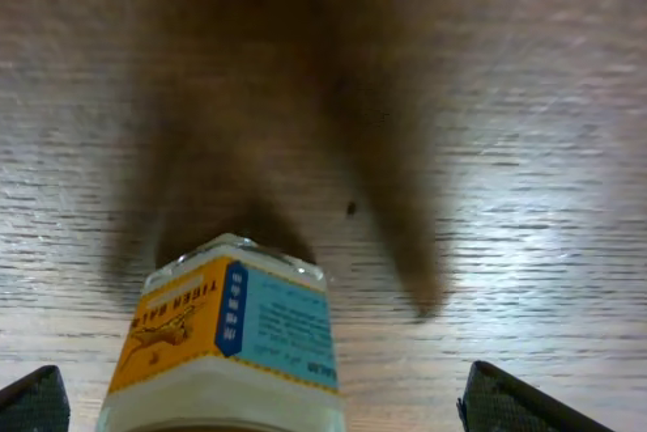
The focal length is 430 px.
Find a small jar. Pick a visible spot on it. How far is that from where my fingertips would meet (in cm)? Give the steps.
Where the fingertips would meet: at (264, 386), depth ≈ 9.5 cm
Small jar: at (229, 360), depth ≈ 6.2 cm
Ahead = object depth − fingertip depth = 6.2 − 9.5 = -3.3 cm
Right of the fingertips ≈ -0.5 cm
Down from the fingertips ≈ -1.5 cm
Straight-line distance = √(ahead² + right² + down²) = √((-3.3)² + (-0.5)² + (-1.5)²) = 3.7 cm
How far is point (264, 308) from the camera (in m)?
0.073
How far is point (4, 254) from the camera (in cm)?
9.5
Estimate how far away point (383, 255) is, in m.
0.092
